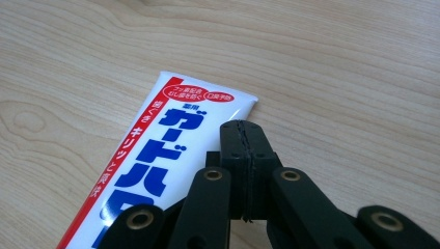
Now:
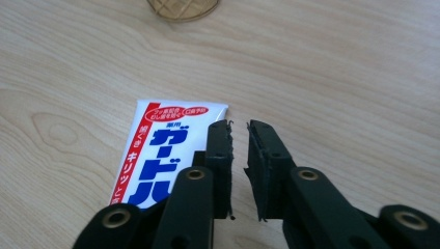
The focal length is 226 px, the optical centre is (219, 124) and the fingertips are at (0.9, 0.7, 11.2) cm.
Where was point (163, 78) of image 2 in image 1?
[136, 55]
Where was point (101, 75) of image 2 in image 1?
[69, 57]
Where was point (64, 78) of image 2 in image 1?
[30, 63]
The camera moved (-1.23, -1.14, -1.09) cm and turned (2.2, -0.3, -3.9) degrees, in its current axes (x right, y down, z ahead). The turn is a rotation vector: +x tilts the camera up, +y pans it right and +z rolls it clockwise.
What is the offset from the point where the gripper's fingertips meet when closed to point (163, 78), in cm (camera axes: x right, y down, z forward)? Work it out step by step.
Match in image 1: (136, 55)
Lens distortion: small
Without the rotation = (136, 55) rotated by (-2.2, 0.3, 3.9) degrees = (143, 59)
Parallax in x = 143 - 163 = -20 px
Pixels from centre = 143 - 219 = -76 px
Depth = (focal length * move right - pixels from centre * move ahead) / parallax = (226 * (-1.23) - (-76) * (-1.09)) / (-20) = (-277.98 - 82.84) / (-20) = -360.82 / (-20) = 18.0 cm
Right of the camera = (x - centre x) * depth / focal length = (163 - 219) * 18.0 / 226 = -4.5 cm
Down from the camera = (y - centre y) * depth / focal length = (78 - 124) * 18.0 / 226 = -3.7 cm
From the fingertips = (right, down, depth) - fingertips = (-4.5, -3.7, 18.0) - (0.9, 0.7, 11.2) = (-5.4, -4.4, 6.8) cm
Between the fingers? no
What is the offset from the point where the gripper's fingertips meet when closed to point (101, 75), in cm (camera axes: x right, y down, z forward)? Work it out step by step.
Match in image 1: (69, 57)
Lens distortion: small
Without the rotation = (69, 57) rotated by (-2.2, 0.3, 3.9) degrees = (77, 57)
Parallax in x = 77 - 101 = -24 px
Pixels from centre = 77 - 219 = -142 px
Depth = (focal length * move right - pixels from centre * move ahead) / parallax = (226 * (-1.23) - (-142) * (-1.09)) / (-24) = (-277.98 - 154.78) / (-24) = -432.76 / (-24) = 18.0 cm
Right of the camera = (x - centre x) * depth / focal length = (101 - 219) * 18.0 / 226 = -9.4 cm
Down from the camera = (y - centre y) * depth / focal length = (75 - 124) * 18.0 / 226 = -3.9 cm
From the fingertips = (right, down, depth) - fingertips = (-9.4, -3.9, 18.0) - (0.9, 0.7, 11.2) = (-10.3, -4.6, 6.8) cm
Between the fingers? no
